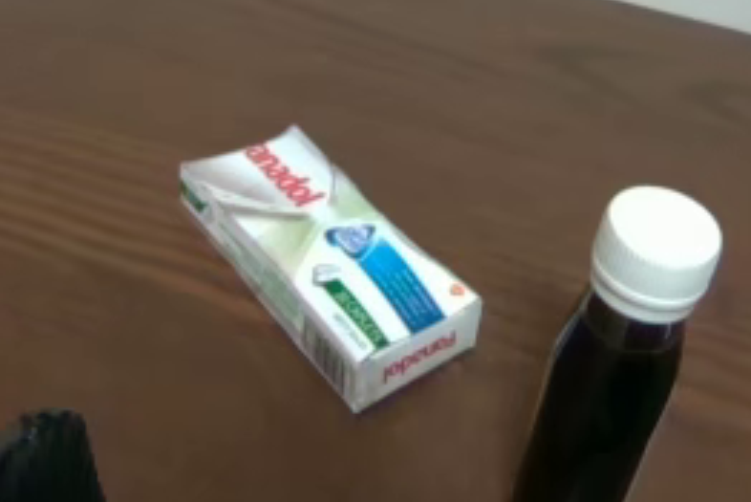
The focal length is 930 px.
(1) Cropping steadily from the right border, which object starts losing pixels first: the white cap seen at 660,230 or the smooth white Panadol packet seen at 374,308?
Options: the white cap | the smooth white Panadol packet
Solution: the white cap
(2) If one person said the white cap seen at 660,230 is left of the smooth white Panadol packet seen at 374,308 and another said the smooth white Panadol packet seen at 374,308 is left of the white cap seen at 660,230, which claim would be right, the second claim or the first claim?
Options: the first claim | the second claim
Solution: the second claim
